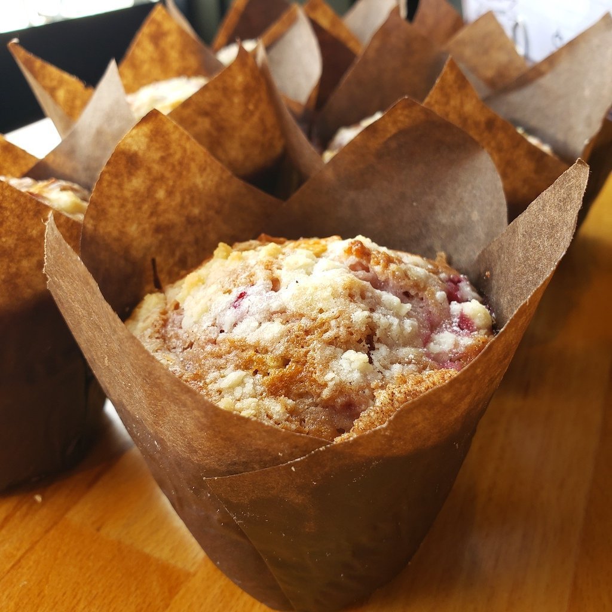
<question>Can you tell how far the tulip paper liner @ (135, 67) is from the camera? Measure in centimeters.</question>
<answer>42.0 centimeters</answer>
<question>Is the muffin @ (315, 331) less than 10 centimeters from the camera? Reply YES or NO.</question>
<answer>NO</answer>
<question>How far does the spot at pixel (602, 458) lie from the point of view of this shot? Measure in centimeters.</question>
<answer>27.8 centimeters</answer>
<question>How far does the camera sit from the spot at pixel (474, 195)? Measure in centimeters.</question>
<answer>26.9 centimeters</answer>
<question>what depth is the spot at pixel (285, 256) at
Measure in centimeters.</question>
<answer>25.9 centimeters</answer>
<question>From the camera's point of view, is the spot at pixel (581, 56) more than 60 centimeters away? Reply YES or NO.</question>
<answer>NO</answer>
